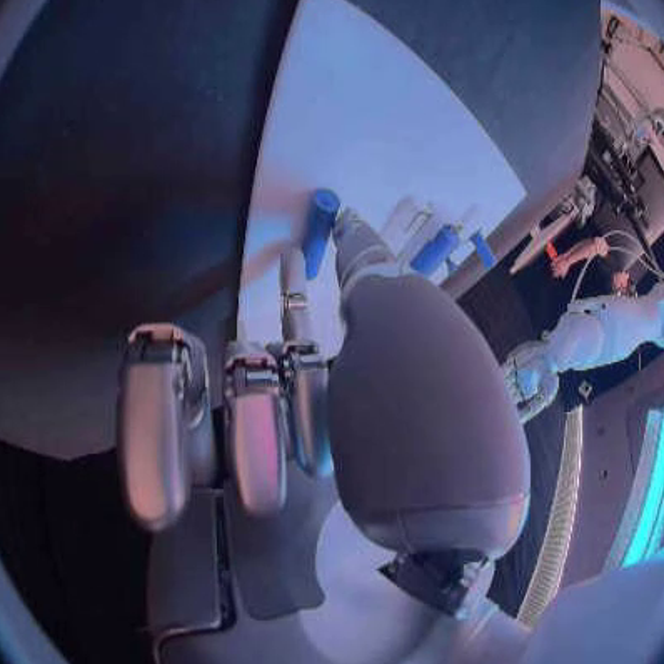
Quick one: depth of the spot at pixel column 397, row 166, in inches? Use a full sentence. Looking through the camera, the spot at pixel column 397, row 166 is about 5 in away.
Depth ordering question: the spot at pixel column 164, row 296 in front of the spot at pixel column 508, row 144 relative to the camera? Yes.
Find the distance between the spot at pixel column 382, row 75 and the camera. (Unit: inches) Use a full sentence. From the look of it, the spot at pixel column 382, row 75 is 3 in from the camera.
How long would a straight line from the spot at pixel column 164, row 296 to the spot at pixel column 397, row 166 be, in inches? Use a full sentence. In the real scene, the spot at pixel column 164, row 296 and the spot at pixel column 397, row 166 are separated by 6 in, point to point.
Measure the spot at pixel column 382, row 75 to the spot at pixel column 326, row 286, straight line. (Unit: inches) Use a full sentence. The real-world distance between the spot at pixel column 382, row 75 and the spot at pixel column 326, row 286 is approximately 6 in.
